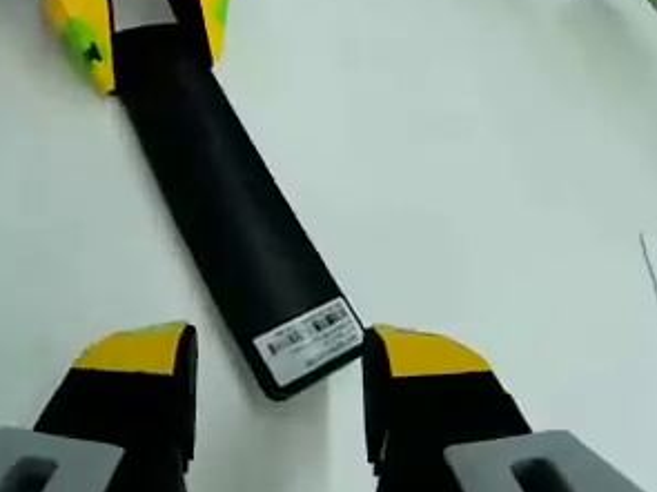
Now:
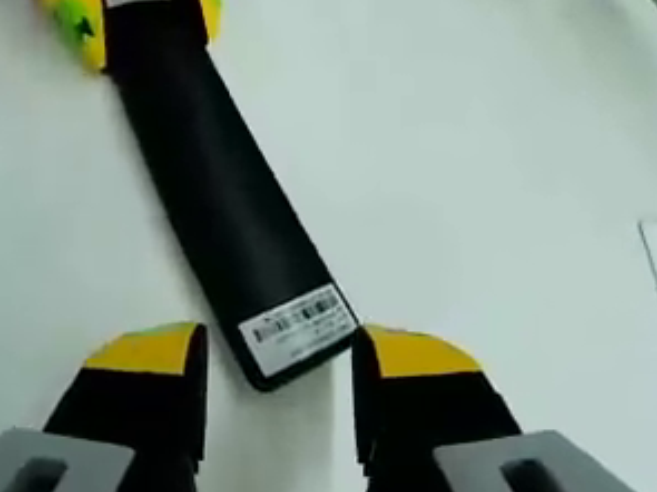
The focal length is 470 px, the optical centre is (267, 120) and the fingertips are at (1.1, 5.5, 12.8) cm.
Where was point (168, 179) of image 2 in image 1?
[179, 198]
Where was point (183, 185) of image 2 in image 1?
[194, 205]
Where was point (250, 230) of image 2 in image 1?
[261, 247]
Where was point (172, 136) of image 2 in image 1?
[183, 157]
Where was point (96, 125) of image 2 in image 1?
[106, 145]
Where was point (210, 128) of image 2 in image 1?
[220, 148]
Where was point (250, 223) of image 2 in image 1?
[261, 240]
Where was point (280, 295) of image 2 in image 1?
[292, 309]
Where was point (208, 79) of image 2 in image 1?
[215, 99]
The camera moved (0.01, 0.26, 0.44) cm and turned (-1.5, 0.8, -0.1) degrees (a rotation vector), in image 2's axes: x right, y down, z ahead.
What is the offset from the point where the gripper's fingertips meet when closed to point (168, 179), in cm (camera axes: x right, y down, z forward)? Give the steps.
Match in image 1: (179, 198)
Lens distortion: small
With the camera's turn undone = (179, 198) rotated by (1.5, -0.8, 0.1) degrees = (172, 185)
Shift in y = 185 - 179 = 6 px, too small to triangulate
Depth ≈ 14.7 cm
Right of the camera = (x - centre x) × depth / focal length = (168 - 267) × 14.7 / 470 = -3.1 cm
Down from the camera = (y - centre y) × depth / focal length = (179 - 120) × 14.7 / 470 = 1.8 cm
Offset = (right, down, depth) - fingertips = (-3.1, 1.8, 14.7) - (1.1, 5.5, 12.8) = (-4.2, -3.7, 1.9) cm
Between the fingers? no
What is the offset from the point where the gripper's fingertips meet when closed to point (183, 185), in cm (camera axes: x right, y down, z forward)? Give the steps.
Match in image 1: (194, 205)
Lens distortion: small
With the camera's turn undone = (194, 205) rotated by (1.5, -0.8, 0.1) degrees = (187, 192)
Shift in y = 192 - 185 = 7 px, too small to triangulate
Depth ≈ 14.3 cm
Right of the camera = (x - centre x) × depth / focal length = (183 - 267) × 14.3 / 470 = -2.6 cm
Down from the camera = (y - centre y) × depth / focal length = (185 - 120) × 14.3 / 470 = 2.0 cm
Offset = (right, down, depth) - fingertips = (-2.6, 2.0, 14.3) - (1.1, 5.5, 12.8) = (-3.7, -3.5, 1.5) cm
Between the fingers? no
